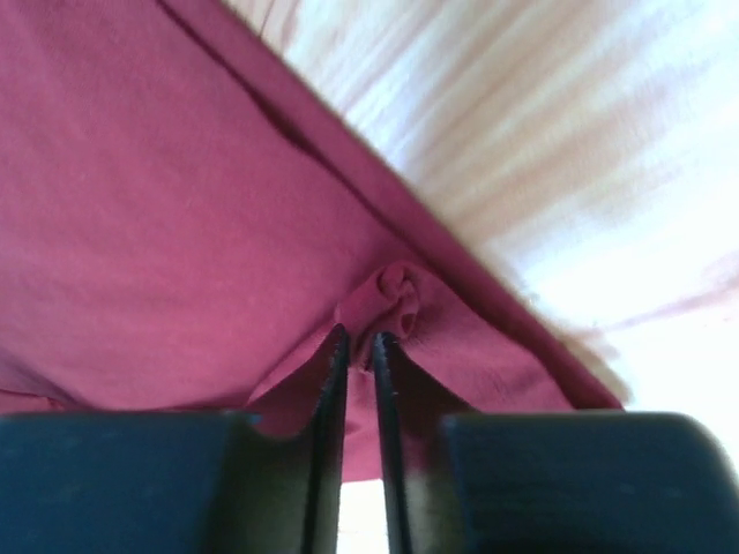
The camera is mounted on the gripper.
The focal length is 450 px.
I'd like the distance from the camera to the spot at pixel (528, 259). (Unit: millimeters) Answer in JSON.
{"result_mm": 125}

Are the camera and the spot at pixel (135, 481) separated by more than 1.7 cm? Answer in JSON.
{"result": true}

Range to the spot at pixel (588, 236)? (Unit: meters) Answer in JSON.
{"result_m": 0.114}

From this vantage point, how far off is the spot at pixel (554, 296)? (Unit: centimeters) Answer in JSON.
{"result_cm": 13.1}

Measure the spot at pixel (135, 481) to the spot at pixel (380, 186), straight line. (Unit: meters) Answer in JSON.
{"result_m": 0.103}

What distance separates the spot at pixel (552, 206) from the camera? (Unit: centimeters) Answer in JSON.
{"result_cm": 11.2}

